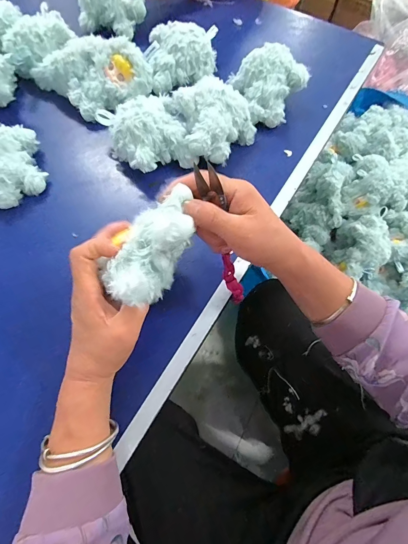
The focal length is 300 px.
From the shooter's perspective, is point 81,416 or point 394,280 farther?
point 394,280

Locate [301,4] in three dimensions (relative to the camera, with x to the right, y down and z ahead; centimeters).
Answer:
(32.8, -89.8, 102.1)

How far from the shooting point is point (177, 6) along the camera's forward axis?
2.036 ft

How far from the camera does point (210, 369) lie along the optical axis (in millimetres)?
858

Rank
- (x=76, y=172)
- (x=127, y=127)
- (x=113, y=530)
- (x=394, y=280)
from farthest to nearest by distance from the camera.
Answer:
(x=394, y=280) > (x=76, y=172) > (x=127, y=127) > (x=113, y=530)

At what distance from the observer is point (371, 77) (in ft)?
3.434

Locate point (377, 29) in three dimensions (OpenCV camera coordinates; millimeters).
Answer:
(589, -825, 1034)

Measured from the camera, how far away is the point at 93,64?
18.50 inches

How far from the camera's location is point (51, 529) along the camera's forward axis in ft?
0.769

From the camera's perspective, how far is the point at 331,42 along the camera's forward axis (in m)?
0.607

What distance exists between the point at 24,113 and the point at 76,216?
0.233 meters

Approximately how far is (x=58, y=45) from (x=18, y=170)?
0.255 meters

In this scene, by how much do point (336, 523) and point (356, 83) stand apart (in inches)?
26.58

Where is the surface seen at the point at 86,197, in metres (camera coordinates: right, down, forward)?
(-0.172, -0.110, 0.445)

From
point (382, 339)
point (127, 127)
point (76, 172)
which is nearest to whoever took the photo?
point (382, 339)

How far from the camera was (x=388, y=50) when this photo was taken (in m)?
1.014

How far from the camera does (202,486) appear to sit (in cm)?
40.7

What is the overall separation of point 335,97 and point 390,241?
17.09 inches

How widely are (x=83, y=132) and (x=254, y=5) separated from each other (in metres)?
0.458

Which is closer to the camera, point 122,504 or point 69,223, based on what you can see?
point 122,504

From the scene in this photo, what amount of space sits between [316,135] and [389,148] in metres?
0.586

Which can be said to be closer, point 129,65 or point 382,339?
point 382,339

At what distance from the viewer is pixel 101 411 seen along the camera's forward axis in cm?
29.5
